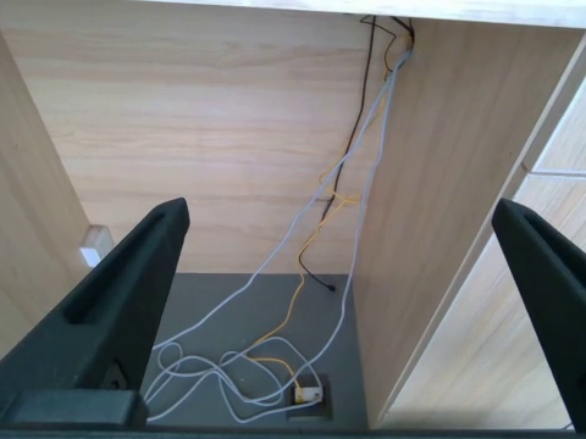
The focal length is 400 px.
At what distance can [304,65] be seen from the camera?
31.06 inches

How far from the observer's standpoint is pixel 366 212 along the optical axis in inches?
40.27

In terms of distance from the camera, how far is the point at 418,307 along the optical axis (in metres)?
0.64

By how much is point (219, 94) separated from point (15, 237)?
465mm

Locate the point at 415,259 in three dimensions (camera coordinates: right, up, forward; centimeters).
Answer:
(19.7, -6.5, 65.6)

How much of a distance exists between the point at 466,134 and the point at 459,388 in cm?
45.5

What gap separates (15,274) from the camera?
79.7 cm

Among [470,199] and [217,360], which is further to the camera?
[217,360]

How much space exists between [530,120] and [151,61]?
674 mm

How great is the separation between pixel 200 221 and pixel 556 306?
3.363ft

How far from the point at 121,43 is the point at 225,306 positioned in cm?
67.7

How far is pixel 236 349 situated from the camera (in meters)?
1.06

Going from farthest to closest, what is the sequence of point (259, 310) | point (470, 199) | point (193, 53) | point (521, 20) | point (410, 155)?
1. point (259, 310)
2. point (193, 53)
3. point (410, 155)
4. point (470, 199)
5. point (521, 20)

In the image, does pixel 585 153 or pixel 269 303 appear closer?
pixel 585 153

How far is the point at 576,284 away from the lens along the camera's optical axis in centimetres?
9.2

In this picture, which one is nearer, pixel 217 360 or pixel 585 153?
pixel 585 153

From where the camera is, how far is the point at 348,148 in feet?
2.98

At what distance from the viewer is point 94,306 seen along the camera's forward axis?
0.298ft

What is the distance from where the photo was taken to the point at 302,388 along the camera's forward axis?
3.261 ft

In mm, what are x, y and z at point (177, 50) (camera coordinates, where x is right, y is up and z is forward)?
(-212, 309, 779)

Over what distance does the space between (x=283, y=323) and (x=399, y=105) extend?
637 millimetres

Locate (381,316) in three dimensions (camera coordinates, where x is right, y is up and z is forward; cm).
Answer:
(18.5, -20.6, 86.0)

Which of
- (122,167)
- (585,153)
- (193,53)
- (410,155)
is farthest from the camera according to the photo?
(122,167)
